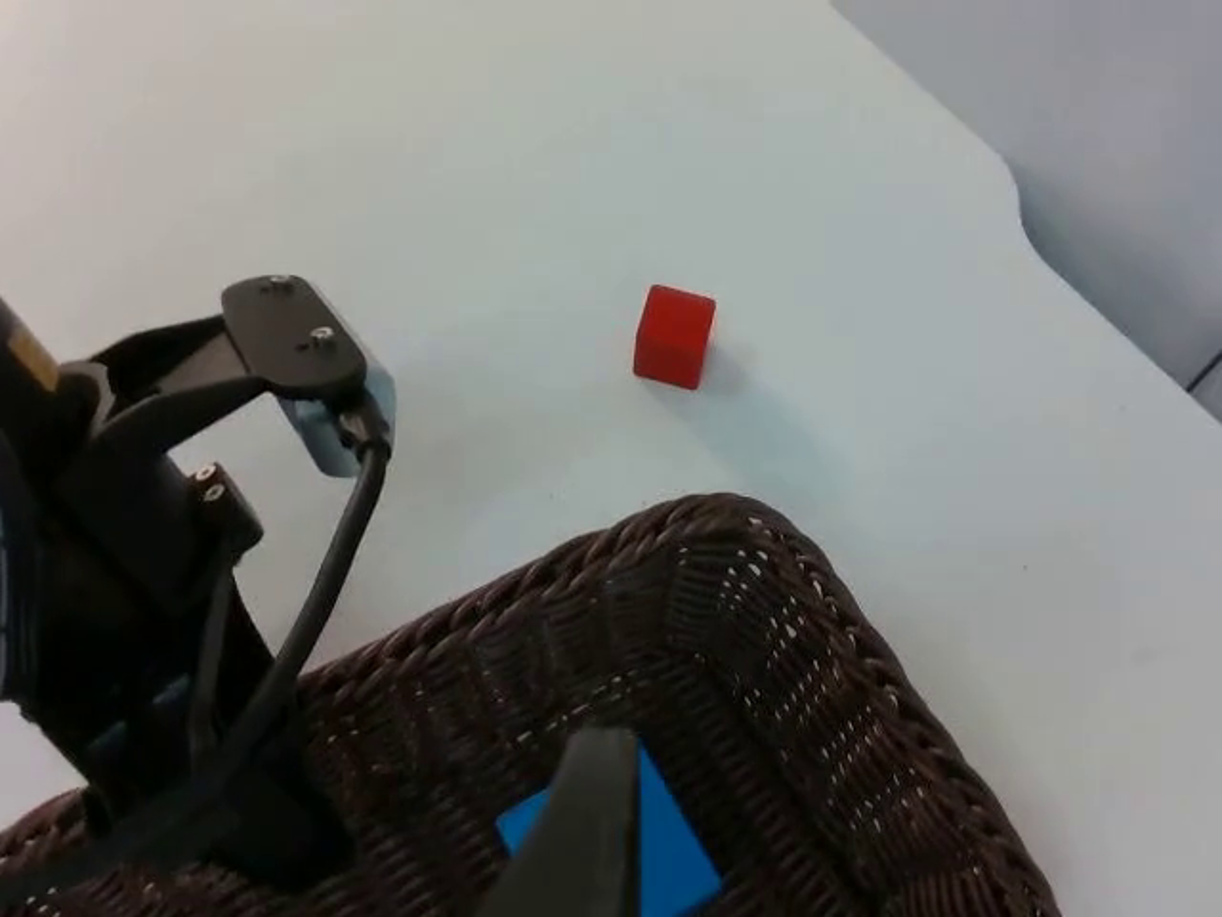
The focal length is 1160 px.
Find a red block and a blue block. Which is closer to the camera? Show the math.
Red block: at (673, 337), depth ~ 47.1 cm
Blue block: at (657, 841), depth ~ 34.2 cm
Compare the depths: 34.2 < 47.1
Closer: blue block
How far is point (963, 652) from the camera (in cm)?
45.0
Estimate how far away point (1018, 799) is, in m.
0.425
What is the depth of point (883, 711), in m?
0.367
